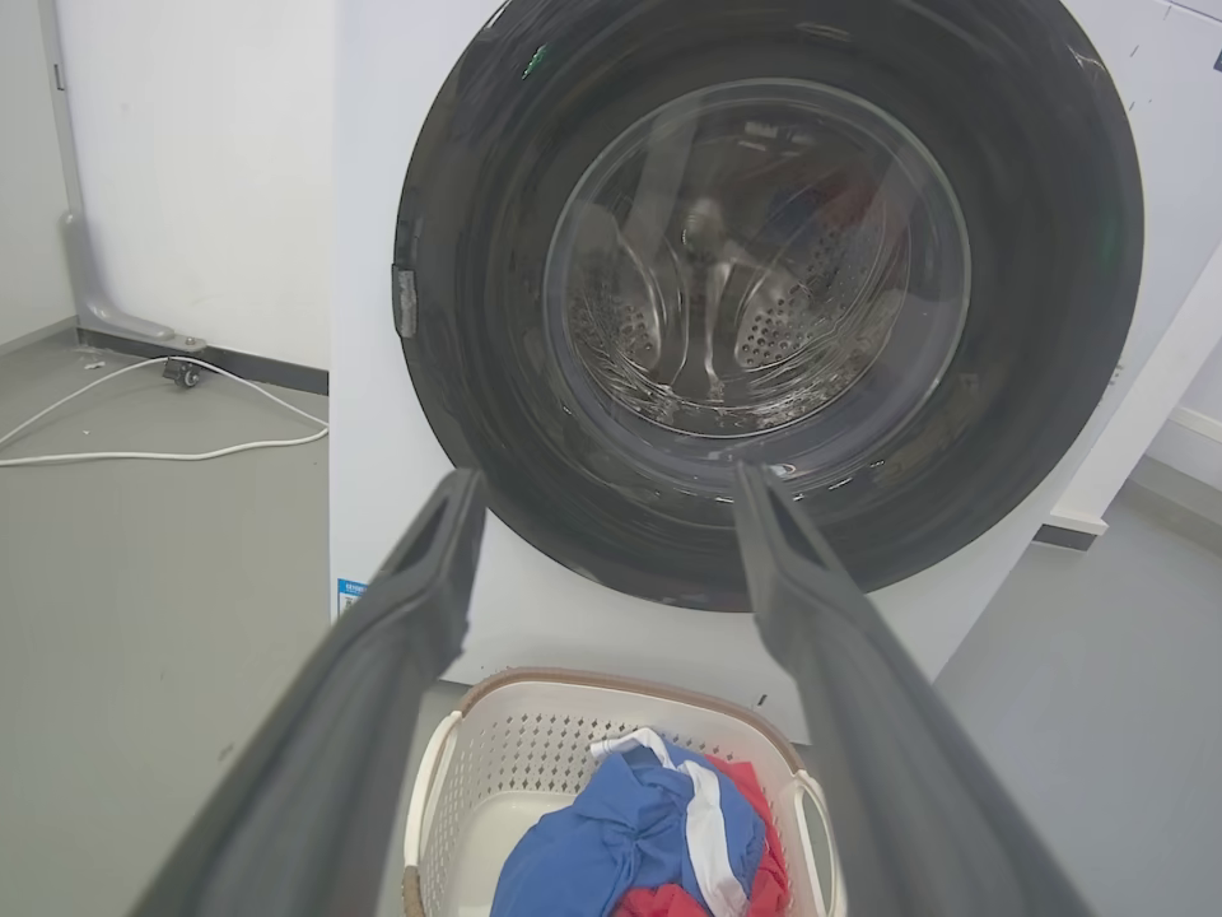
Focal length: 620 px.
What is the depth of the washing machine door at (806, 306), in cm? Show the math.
Physical size ≈ 49.1 cm
Edge pixels: (391, 306), (1134, 306)
Apparent size = 1134 - 391 = 743 px
Distance = focal length × physical size / apparent size = 620 × 49.1 / 743 = 41.0 cm
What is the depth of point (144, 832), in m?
0.496
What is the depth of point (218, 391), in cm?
108.9
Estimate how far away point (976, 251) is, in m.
0.412
